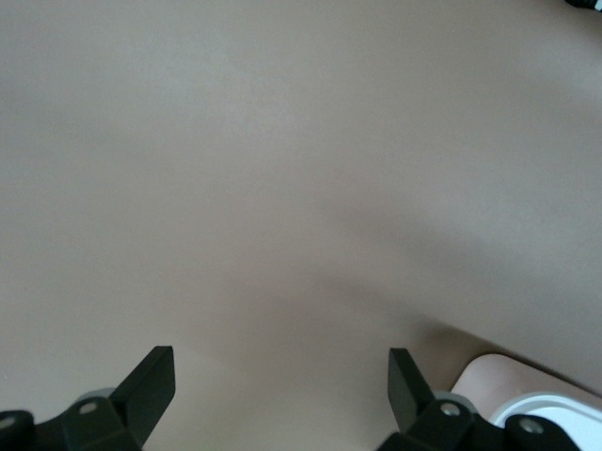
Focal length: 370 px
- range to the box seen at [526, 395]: 42.0 centimetres
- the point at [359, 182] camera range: 52.3 centimetres
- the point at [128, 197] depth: 53.7 centimetres
